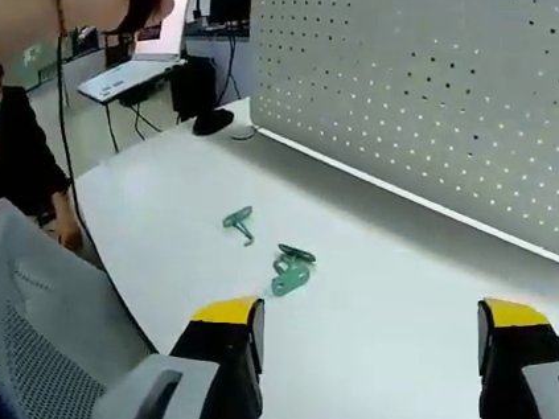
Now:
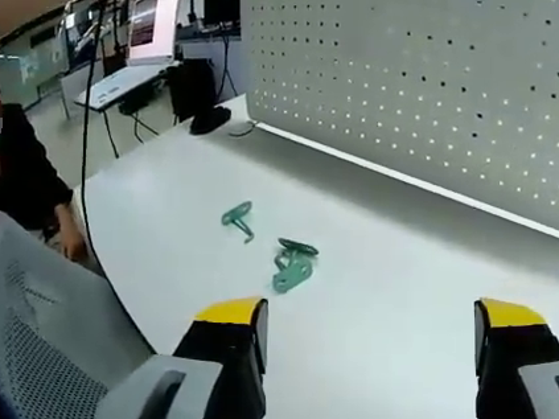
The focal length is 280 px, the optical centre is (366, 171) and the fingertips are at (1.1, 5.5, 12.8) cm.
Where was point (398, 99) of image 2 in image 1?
[398, 116]
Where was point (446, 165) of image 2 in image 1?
[441, 182]
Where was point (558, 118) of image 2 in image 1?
[550, 143]
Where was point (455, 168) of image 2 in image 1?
[449, 185]
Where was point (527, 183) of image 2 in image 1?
[518, 202]
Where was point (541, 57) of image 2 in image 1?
[537, 84]
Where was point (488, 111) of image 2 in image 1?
[484, 133]
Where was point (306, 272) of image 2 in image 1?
[303, 277]
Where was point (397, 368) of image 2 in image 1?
[390, 374]
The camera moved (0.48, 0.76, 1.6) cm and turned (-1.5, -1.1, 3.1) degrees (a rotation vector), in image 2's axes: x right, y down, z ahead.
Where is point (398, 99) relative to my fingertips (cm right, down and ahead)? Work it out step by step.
Same point in image 1: (398, 116)
Lens distortion: small
Without the rotation = (398, 116) rotated by (1.5, 1.1, -3.1) degrees = (400, 106)
Shift in y = 106 - 99 = 7 px, too small to triangulate
Estimated depth ≈ 35.0 cm
Right of the camera ≈ 4.1 cm
Down from the camera ≈ -9.2 cm
Offset = (right, down, depth) - fingertips = (4.1, -9.2, 35.0) - (1.1, 5.5, 12.8) = (3.0, -14.7, 22.2) cm
Would the fingertips close on that exact spot? no
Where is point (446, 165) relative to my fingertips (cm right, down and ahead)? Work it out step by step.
Same point in image 1: (441, 182)
Lens distortion: small
Without the rotation = (441, 182) rotated by (1.5, 1.1, -3.1) degrees = (447, 170)
Shift in y = 170 - 165 = 5 px, too small to triangulate
Estimated depth ≈ 36.2 cm
Right of the camera ≈ 10.5 cm
Down from the camera ≈ -0.7 cm
Offset = (right, down, depth) - fingertips = (10.5, -0.7, 36.2) - (1.1, 5.5, 12.8) = (9.4, -6.2, 23.4) cm
Would the fingertips close on that exact spot? no
